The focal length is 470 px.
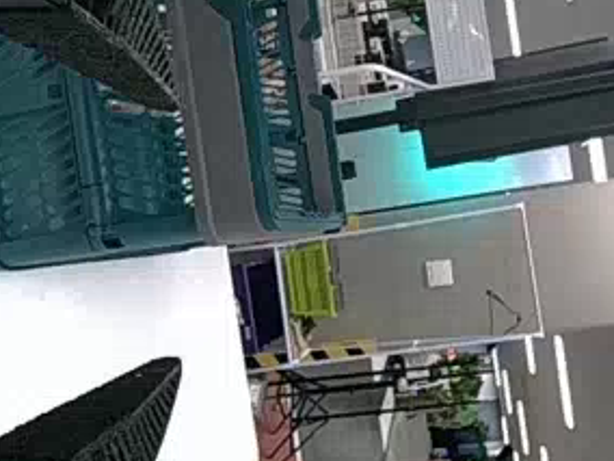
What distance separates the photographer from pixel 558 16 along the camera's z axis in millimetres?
4413

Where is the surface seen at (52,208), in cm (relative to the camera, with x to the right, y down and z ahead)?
(-20.2, -1.7, 40.6)

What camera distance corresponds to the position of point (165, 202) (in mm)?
384

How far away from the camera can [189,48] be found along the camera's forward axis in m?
0.353

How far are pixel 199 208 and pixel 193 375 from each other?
1.390 ft

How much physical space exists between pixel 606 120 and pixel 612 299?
1006mm

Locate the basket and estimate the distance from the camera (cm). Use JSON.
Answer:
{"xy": [219, 115], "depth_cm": 35.0}

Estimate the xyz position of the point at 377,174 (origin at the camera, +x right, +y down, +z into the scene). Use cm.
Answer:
(35.9, -28.4, 235.8)

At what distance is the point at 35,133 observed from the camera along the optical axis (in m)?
0.410

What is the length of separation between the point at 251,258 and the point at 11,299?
1.820 metres

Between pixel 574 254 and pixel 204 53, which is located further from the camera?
pixel 574 254

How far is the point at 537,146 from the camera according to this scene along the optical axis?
1567 mm

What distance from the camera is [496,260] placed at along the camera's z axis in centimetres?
219.2

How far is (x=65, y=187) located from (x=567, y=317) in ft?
7.472

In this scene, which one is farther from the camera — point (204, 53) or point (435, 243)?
point (435, 243)

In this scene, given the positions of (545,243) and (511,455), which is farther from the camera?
(511,455)

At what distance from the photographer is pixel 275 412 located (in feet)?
10.378

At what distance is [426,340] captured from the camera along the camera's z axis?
222.5cm
